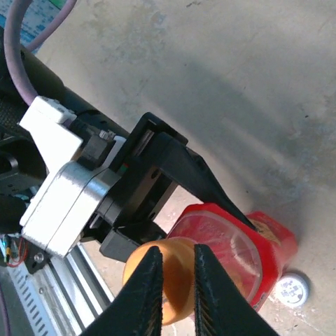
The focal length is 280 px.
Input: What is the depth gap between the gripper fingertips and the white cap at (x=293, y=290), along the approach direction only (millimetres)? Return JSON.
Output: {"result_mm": 109}
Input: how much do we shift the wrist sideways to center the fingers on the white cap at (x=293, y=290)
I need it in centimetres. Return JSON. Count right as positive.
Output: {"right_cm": 11.1}
